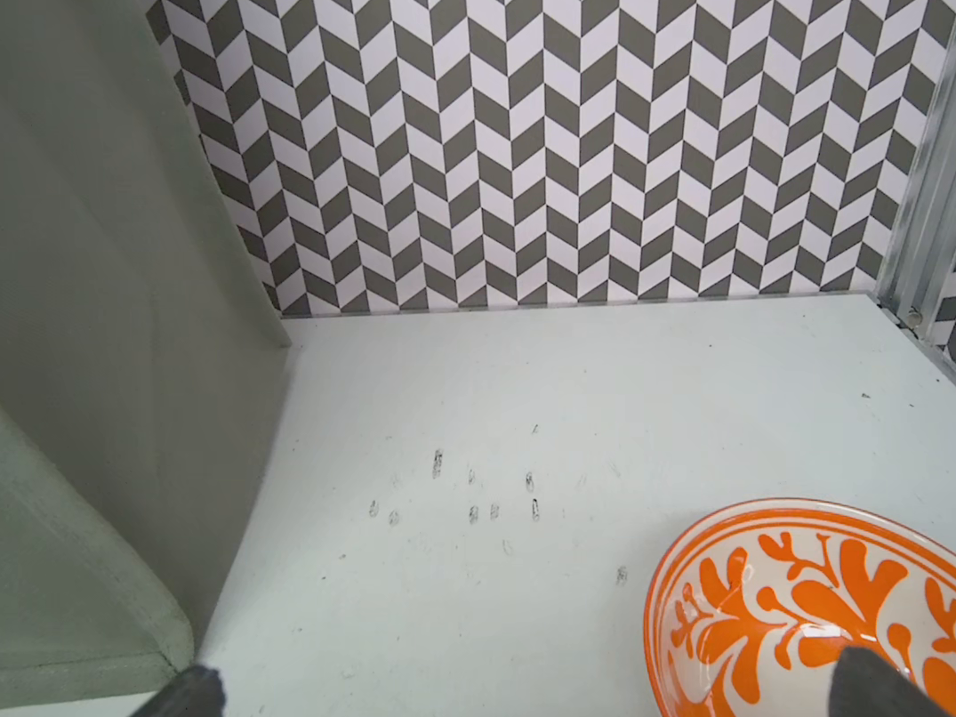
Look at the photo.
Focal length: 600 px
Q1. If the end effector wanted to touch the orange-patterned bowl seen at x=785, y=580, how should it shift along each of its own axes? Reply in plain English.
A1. Using the gripper's own axes, the move from the fingertips to the orange-patterned bowl seen at x=785, y=580 is 11.0 cm to the right, 8.6 cm down and 10.5 cm forward.

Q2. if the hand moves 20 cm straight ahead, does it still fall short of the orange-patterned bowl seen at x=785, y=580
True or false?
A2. false

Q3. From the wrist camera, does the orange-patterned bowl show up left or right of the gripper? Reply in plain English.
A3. To bring the tool in line with the orange-patterned bowl, nudge it right.

